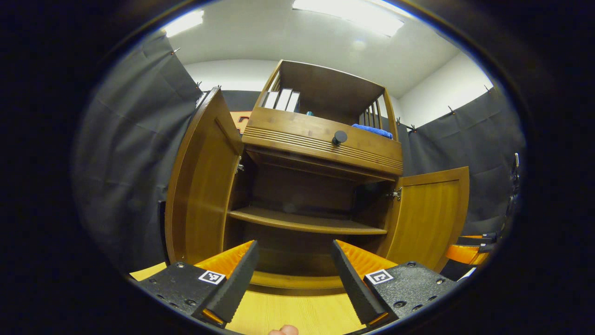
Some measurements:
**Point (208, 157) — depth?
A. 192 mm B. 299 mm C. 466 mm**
A. 192 mm

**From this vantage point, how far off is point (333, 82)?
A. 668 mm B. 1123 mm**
A. 668 mm

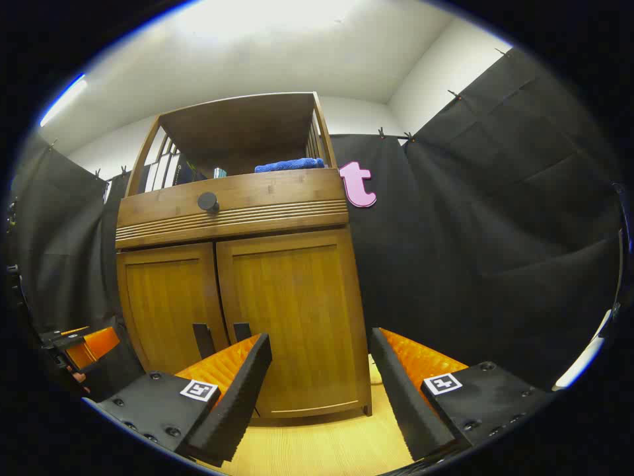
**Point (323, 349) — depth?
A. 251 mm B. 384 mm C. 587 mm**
B. 384 mm

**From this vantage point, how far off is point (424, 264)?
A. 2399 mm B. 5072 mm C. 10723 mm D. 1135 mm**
D. 1135 mm

